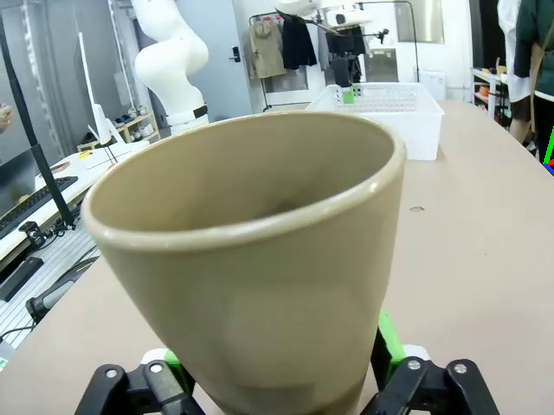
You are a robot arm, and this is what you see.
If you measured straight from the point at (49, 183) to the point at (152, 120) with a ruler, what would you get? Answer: ~304.6 centimeters
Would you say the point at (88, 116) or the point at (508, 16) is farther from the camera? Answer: the point at (88, 116)
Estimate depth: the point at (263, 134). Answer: ~11.1 centimeters
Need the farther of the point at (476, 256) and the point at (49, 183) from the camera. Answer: the point at (49, 183)
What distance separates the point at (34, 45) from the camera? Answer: ~183.5 centimeters
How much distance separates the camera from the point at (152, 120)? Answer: ~322.7 centimeters
